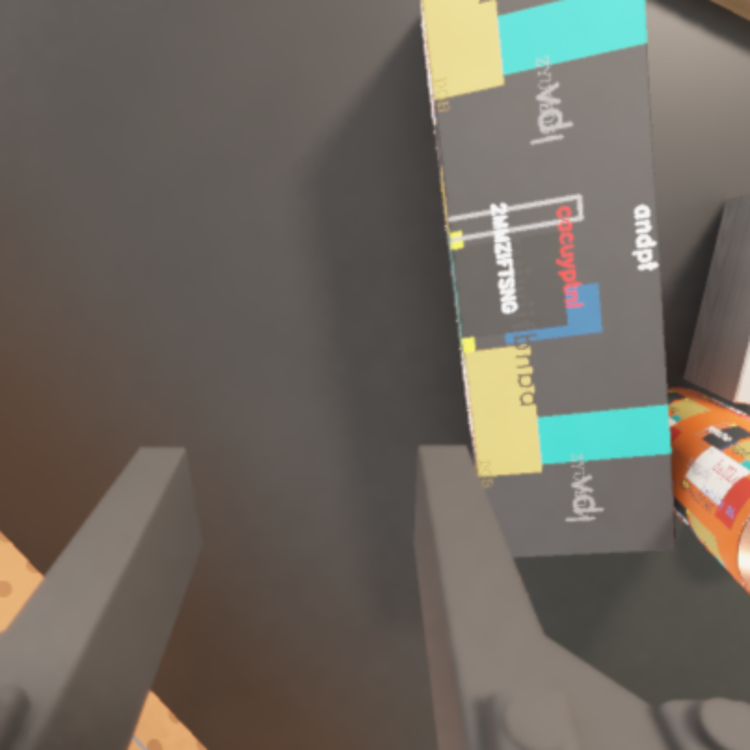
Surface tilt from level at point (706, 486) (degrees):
90
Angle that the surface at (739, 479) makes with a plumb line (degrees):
0
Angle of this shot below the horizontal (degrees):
77
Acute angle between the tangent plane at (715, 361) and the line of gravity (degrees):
0
